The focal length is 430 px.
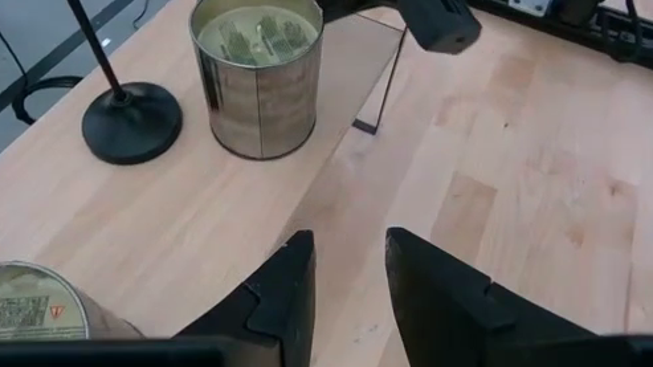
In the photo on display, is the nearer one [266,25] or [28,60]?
[266,25]

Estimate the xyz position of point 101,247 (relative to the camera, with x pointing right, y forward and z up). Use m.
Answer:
(-0.137, 0.255, -0.039)

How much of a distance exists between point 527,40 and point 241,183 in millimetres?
512

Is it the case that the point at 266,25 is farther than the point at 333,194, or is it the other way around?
the point at 333,194

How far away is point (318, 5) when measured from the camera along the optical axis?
0.248 meters

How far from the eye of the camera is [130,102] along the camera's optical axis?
282mm

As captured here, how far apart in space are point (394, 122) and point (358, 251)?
171 mm

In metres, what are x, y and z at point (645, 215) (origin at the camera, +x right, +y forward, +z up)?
(0.346, 0.480, -0.034)

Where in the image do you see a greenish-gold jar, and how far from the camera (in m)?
[257, 65], 0.225 m

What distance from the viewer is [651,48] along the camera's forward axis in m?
0.588

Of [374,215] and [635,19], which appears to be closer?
[374,215]

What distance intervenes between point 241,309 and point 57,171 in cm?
27.1

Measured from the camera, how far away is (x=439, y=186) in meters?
0.476

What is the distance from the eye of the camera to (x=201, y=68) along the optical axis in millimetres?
246

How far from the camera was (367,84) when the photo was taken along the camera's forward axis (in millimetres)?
341

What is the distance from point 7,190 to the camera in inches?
10.47

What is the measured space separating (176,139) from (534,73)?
488mm

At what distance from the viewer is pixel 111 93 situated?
291 millimetres
